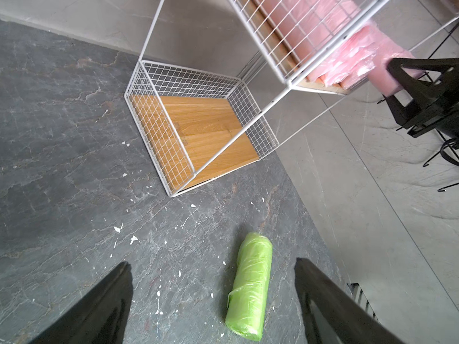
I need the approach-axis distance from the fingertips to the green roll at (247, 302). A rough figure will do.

Estimated 10 cm.

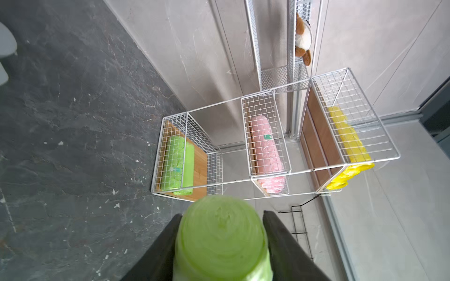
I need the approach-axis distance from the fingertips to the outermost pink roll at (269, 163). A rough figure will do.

Estimated 20 cm.

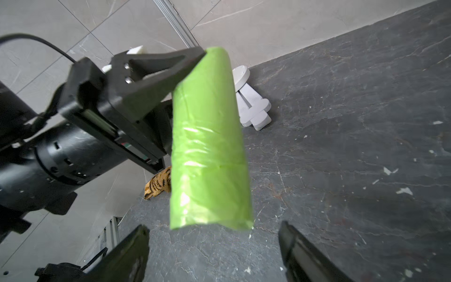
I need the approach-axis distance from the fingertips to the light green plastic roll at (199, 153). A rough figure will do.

Estimated 2 cm.

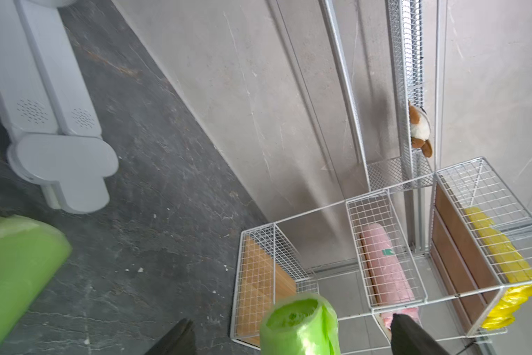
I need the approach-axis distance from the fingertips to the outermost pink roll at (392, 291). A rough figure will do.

Estimated 19 cm.

